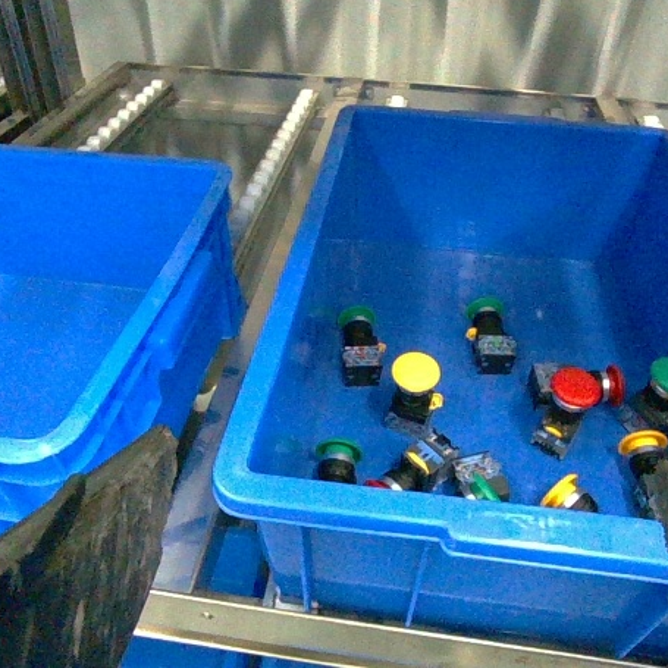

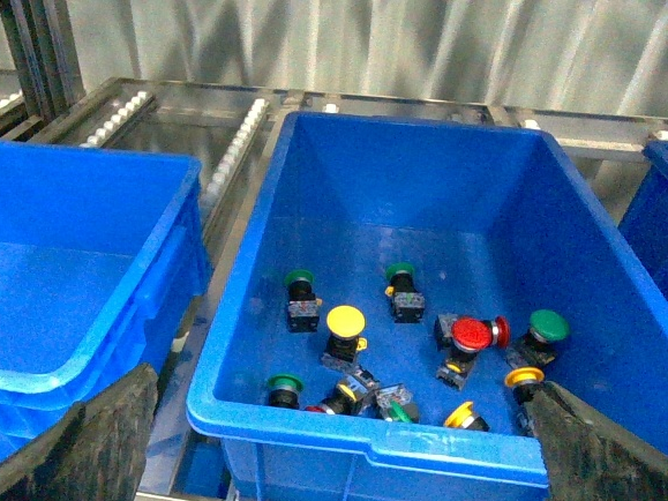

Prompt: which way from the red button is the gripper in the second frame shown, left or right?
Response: left

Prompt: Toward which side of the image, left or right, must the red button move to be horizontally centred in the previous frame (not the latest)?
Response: left

